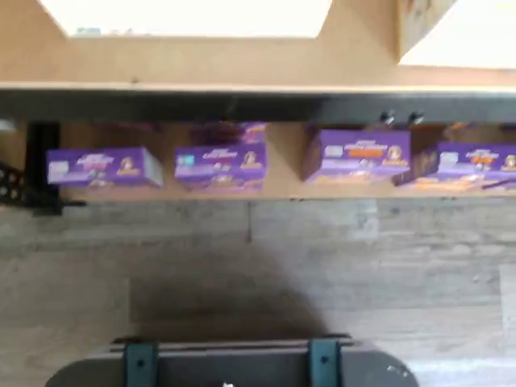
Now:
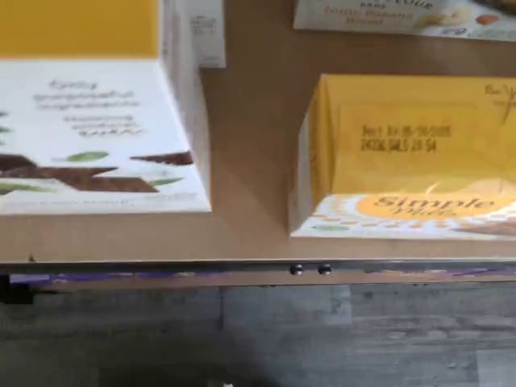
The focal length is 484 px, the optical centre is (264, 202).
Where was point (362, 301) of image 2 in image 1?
[389, 216]
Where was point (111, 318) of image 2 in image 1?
[140, 230]
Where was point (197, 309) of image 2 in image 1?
[225, 223]
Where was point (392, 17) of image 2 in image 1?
out of view
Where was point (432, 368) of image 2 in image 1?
[456, 281]
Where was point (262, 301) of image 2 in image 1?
[289, 216]
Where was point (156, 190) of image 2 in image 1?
out of view
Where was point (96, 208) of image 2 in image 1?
[210, 16]
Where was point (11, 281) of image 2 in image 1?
[49, 179]
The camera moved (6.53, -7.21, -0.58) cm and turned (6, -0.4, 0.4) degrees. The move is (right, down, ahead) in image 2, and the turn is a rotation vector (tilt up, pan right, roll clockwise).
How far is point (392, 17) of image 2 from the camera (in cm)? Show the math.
Same point in image 1: out of view, so can't triangulate
Depth ≈ 30.6 cm
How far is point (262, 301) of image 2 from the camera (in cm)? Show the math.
Same point in image 1: (289, 216)
Lens distortion: small
Corrected for the turn = (289, 216) rotated by (-6, 0.4, -0.4) degrees = (293, 267)
Disparity in y = 267 - 301 = -34 px
Pixels from centre = 267 - 202 = 65 px
Depth = (focal length × move down - pixels from centre × move ahead) / disparity = (484 × (-7.21) - 65 × (-0.58)) / (-34) = (-3489.64 - (-37.7)) / (-34) = -3451.94 / (-34) = 101.5 cm
